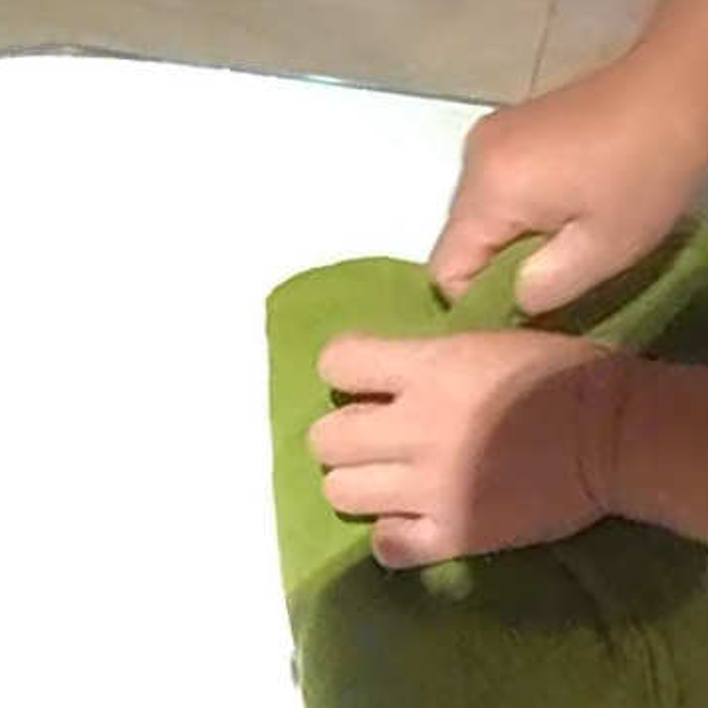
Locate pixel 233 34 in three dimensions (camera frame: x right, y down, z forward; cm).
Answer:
(-12.0, -31.6, 123.6)

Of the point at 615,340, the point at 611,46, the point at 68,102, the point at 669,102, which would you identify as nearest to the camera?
the point at 669,102

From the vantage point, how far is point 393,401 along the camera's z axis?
1.395 ft

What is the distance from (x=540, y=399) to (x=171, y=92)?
0.293m

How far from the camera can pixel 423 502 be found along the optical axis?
421 mm

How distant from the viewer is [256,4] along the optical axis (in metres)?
1.247

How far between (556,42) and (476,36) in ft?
0.255

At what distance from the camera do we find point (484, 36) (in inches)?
48.14

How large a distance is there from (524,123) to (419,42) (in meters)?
0.847

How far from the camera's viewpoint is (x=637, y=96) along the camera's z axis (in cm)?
39.6

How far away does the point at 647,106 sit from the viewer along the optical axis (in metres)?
0.394

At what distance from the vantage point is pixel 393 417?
424mm

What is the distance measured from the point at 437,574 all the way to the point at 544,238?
125 millimetres

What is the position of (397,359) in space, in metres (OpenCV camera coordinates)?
(0.015, 0.002, 0.430)

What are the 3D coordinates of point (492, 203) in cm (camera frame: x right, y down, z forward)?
(4.6, -5.0, 40.8)

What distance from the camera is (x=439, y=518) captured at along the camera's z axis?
16.57 inches

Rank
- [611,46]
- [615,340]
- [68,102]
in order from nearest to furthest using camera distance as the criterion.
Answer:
[615,340] → [68,102] → [611,46]

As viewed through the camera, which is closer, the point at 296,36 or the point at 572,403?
the point at 572,403

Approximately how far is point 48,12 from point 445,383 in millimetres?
971

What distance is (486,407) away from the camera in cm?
41.6

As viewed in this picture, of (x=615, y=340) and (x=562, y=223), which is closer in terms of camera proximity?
(x=562, y=223)

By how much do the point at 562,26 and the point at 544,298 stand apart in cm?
86.6

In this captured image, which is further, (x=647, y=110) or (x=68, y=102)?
(x=68, y=102)
